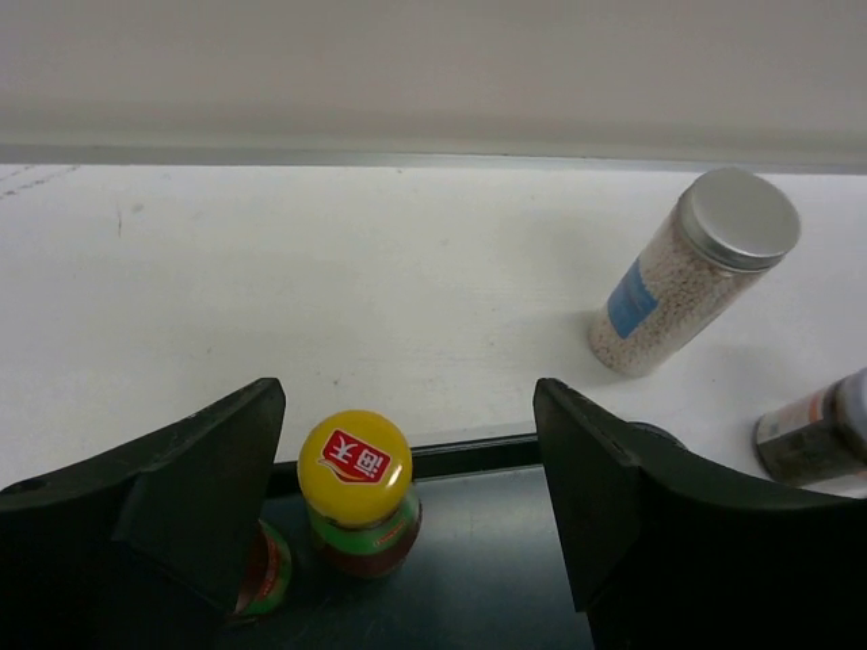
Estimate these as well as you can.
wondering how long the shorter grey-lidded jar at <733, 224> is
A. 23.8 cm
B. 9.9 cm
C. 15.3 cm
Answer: C.
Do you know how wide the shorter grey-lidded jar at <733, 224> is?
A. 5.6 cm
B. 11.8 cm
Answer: A.
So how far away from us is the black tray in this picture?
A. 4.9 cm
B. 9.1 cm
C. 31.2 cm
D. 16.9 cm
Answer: C.
